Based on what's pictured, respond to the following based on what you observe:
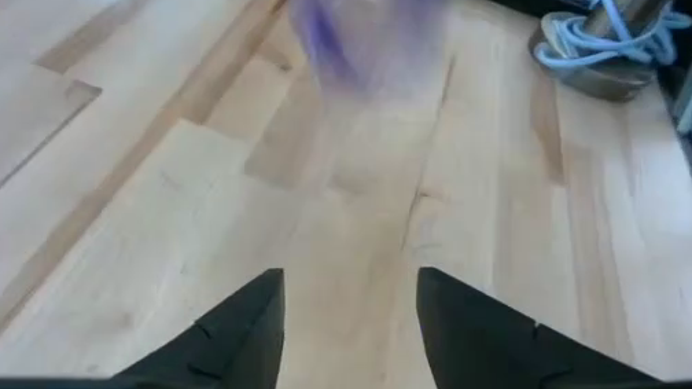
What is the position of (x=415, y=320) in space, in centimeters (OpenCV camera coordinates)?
(3.0, 5.5, 19.3)

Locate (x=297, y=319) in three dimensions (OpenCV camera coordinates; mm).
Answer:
(-20, 51, 179)

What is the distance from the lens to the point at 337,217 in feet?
0.713

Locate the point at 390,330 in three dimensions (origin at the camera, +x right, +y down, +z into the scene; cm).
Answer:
(1.8, 5.7, 18.7)

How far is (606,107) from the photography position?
34.7 cm

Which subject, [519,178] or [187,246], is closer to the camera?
[187,246]

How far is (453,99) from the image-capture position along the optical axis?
305 millimetres

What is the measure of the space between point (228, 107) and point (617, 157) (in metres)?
0.256

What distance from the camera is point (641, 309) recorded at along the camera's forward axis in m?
0.229

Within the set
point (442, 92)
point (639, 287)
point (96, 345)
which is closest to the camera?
point (96, 345)

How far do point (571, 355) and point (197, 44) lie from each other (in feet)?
0.884

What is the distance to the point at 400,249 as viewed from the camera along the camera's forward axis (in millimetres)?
215

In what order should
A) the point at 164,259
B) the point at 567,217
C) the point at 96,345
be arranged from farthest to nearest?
the point at 567,217, the point at 164,259, the point at 96,345

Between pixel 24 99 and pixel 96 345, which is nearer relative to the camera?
pixel 96 345

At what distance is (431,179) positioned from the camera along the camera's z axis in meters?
0.251

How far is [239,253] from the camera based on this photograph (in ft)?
0.625

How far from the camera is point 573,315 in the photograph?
217 mm

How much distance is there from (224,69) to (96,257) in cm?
14.1

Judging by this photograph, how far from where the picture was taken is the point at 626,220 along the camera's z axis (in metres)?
0.271

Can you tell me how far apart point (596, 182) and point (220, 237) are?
232 mm

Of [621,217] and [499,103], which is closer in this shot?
[621,217]

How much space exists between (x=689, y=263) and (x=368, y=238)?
0.189 metres

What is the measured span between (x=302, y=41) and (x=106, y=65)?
4.96 inches
